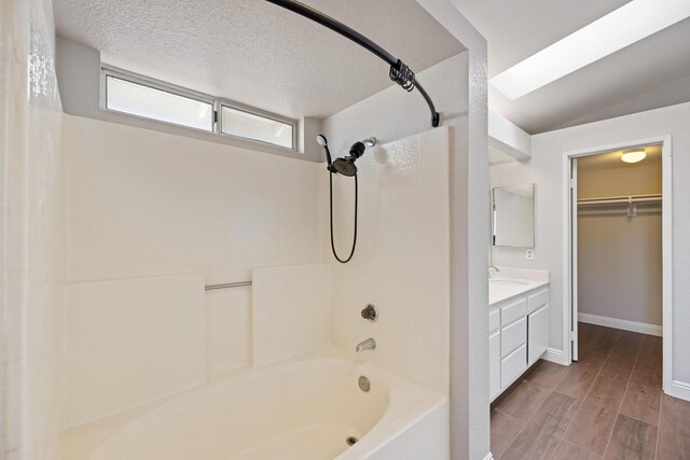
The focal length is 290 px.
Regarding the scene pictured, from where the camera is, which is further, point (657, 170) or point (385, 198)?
point (657, 170)

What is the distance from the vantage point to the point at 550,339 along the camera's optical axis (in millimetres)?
3041

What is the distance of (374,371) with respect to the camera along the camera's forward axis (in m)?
1.73

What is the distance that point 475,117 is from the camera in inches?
57.0

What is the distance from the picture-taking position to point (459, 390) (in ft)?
4.67

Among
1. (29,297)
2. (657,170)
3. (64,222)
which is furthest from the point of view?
(657,170)

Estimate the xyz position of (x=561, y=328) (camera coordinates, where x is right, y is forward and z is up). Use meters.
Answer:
(2.23, 2.97, -1.01)

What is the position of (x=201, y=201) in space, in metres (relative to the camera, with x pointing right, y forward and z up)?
(-0.81, 1.63, 0.16)

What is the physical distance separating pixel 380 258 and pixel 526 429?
1.63m

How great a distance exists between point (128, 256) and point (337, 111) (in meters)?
1.64

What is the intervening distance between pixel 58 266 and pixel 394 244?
4.90 feet

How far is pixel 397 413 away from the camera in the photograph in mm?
1347

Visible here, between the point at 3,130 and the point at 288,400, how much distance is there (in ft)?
5.80

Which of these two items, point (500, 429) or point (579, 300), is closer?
point (500, 429)

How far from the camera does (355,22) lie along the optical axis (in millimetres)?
1306

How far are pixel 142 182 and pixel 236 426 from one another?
54.7 inches

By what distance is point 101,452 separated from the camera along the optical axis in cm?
118

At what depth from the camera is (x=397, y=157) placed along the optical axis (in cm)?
166

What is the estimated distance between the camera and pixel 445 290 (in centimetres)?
146

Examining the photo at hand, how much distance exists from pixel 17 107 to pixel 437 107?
60.5 inches

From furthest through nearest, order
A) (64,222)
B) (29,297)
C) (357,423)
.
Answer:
(357,423)
(64,222)
(29,297)

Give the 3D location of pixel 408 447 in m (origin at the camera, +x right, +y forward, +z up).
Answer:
(0.27, 1.24, -0.93)

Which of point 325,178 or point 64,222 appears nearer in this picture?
point 64,222
